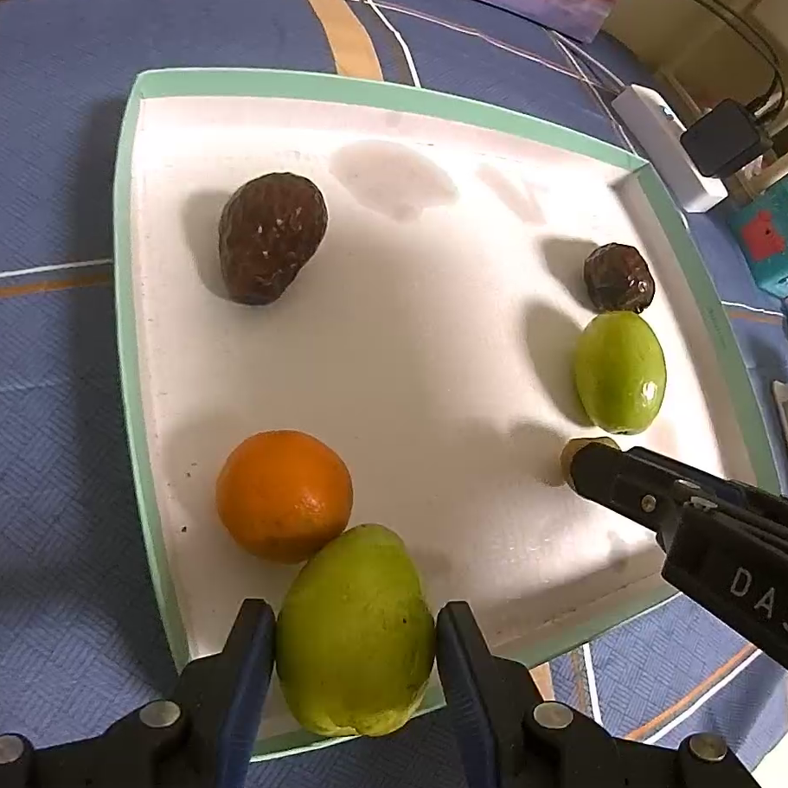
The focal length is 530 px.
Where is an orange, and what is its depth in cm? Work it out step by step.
Location: (285, 495)
Edge pixels: (231, 534), (335, 453)
Apparent span = sqrt((335 - 231)^2 + (534 - 453)^2) = 132 px
True span: about 3.4 cm
Distance = focal length * true span / apparent span = 530 * 3.4 / 132 = 13.7 cm
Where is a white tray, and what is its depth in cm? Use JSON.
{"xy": [419, 342], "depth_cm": 18.8}
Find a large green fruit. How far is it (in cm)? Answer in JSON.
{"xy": [357, 636], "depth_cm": 10.7}
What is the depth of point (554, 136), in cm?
22.6
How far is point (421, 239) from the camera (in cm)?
20.1
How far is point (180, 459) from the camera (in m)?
0.15
